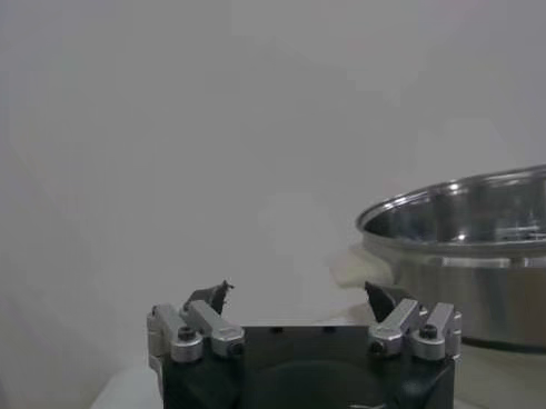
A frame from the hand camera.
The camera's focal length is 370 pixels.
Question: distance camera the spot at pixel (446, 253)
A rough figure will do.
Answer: 251 millimeters

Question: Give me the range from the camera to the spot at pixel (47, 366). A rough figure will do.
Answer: 653 millimeters

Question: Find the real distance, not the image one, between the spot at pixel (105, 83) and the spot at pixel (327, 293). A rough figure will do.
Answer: 510 millimeters

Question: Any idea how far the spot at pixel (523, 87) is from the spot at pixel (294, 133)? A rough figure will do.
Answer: 392 millimeters

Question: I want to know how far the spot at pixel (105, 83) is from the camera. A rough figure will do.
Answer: 578 millimeters

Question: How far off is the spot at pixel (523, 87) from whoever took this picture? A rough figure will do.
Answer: 602 millimeters

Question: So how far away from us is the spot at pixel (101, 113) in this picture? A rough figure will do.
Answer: 586 millimeters

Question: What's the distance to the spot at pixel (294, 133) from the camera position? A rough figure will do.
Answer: 607 millimeters

